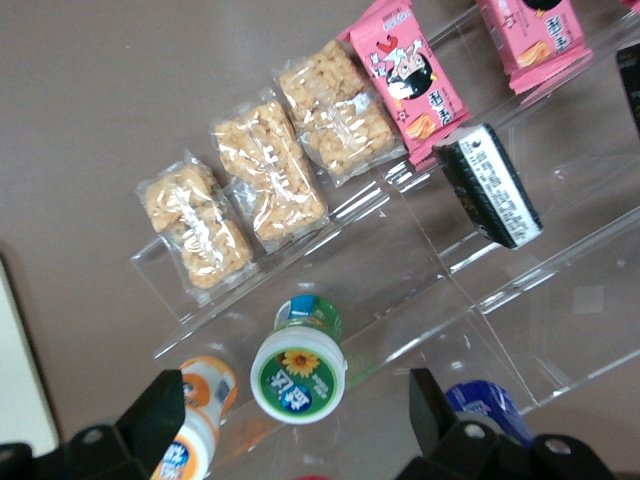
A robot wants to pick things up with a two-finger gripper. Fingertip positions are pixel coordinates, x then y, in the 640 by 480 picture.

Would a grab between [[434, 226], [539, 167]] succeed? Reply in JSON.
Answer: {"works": true}

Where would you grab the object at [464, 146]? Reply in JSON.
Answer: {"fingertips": [[446, 207], [516, 164]]}

